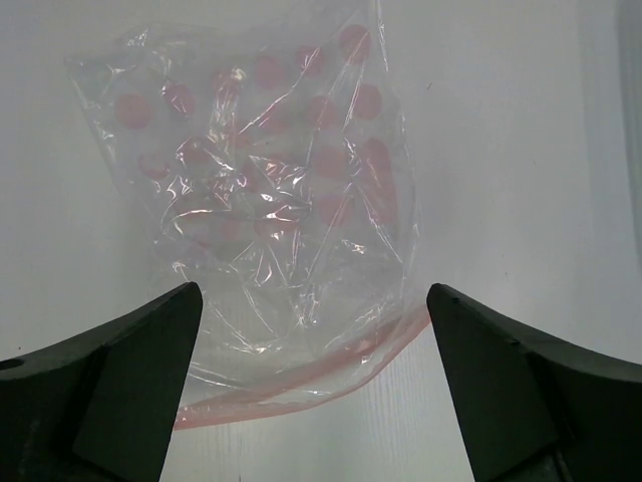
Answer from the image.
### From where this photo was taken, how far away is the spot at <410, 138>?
Approx. 36.0 cm

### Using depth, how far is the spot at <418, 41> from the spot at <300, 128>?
Approx. 14.1 cm

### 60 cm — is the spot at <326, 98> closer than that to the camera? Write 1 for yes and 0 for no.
1

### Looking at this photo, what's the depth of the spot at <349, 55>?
Approx. 36.4 cm

